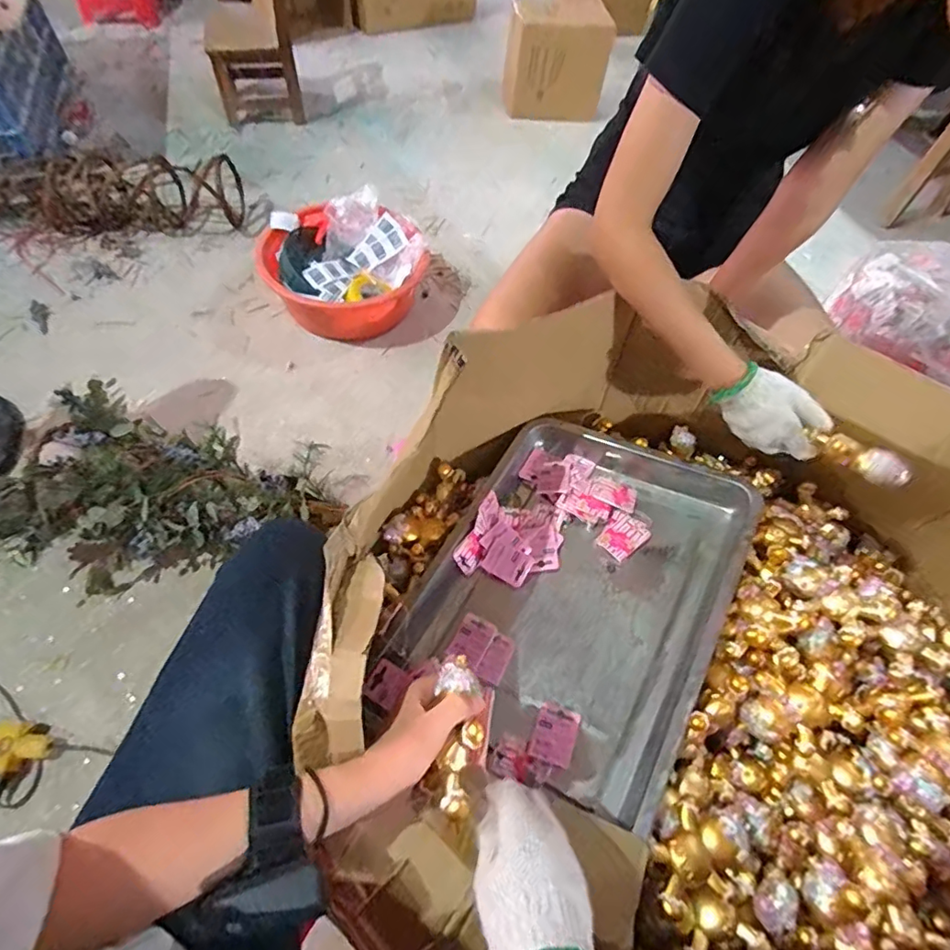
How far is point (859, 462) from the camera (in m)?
0.574
